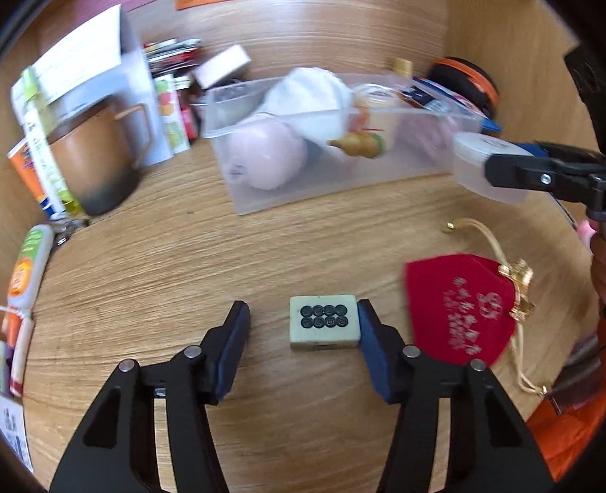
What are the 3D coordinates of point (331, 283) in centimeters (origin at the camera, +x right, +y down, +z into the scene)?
(1.8, 2.2, 14.2)

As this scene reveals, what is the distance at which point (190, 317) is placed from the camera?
0.126 metres

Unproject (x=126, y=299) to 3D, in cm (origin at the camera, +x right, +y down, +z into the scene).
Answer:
(-12.5, 3.8, 13.1)

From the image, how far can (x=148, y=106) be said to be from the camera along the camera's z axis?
0.196 metres

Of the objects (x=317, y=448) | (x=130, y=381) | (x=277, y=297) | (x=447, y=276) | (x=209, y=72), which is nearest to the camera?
(x=130, y=381)

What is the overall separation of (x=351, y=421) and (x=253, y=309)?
0.082m

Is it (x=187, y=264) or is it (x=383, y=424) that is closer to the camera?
(x=383, y=424)

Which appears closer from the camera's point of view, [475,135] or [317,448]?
[317,448]

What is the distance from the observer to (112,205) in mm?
192

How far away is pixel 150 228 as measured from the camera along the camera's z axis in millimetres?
176

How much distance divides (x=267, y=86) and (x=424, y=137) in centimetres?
18.9

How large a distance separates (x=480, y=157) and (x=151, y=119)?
0.321 m

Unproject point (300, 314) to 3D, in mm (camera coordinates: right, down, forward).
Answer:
(-1, 34, 116)

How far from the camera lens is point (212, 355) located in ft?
0.249

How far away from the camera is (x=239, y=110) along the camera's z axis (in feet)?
0.849

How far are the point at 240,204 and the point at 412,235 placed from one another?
132 millimetres

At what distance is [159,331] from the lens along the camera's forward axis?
0.119 meters

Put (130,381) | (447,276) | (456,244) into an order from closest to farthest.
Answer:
(130,381) < (447,276) < (456,244)

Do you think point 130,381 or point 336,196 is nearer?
point 130,381

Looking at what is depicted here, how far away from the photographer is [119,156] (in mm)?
179

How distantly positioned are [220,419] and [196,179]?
0.699 ft

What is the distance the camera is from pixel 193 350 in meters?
0.075

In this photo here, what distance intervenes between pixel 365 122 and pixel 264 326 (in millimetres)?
147
